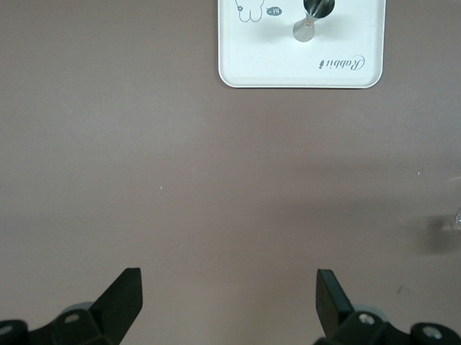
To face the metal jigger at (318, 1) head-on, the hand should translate 116 millimeters to the right and 295 millimeters up.
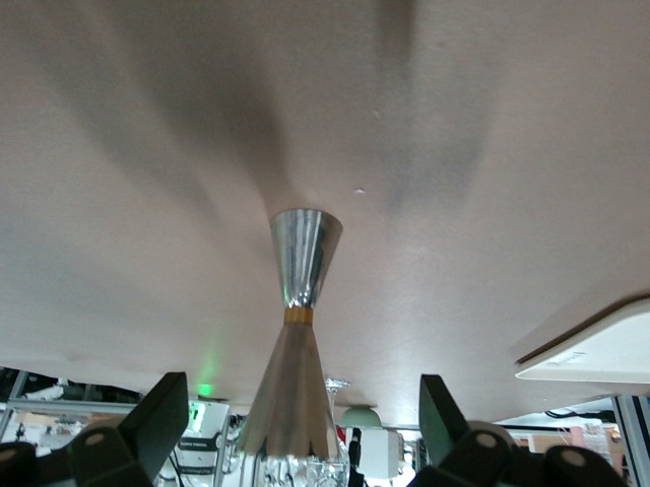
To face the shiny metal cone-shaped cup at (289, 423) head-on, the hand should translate 5 millimeters to the left and 8 millimeters down.
